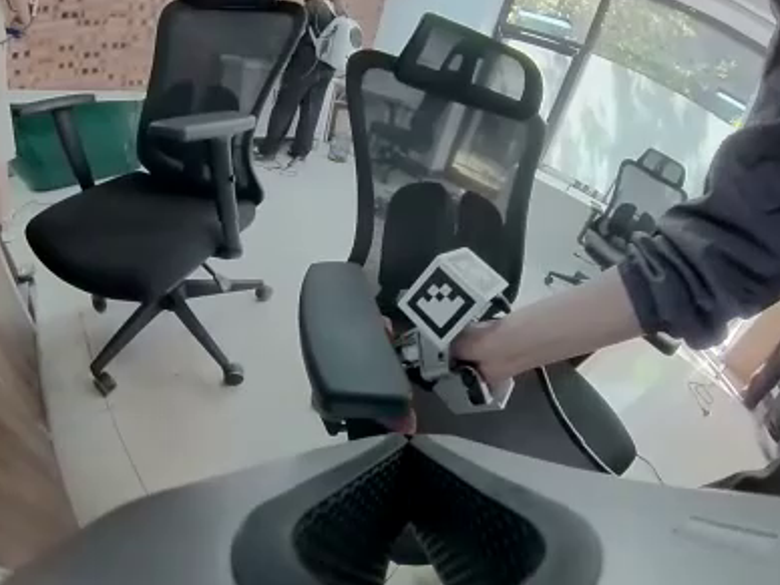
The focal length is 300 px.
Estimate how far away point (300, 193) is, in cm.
202.8
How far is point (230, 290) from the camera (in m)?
0.977
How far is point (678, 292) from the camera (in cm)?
21.4
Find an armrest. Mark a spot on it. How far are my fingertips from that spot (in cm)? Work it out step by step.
Where the fingertips would meet: pixel (428, 425), depth ≈ 11.0 cm
Armrest: pixel (348, 344), depth ≈ 25.9 cm
Ahead = object depth - fingertip depth = 25.9 - 11.0 = 14.9 cm
Right of the fingertips ≈ -6.0 cm
Down from the fingertips ≈ -0.2 cm
Total distance = √(ahead² + right² + down²) = √(14.9² + (-6.0)² + (-0.2)²) = 16.1 cm
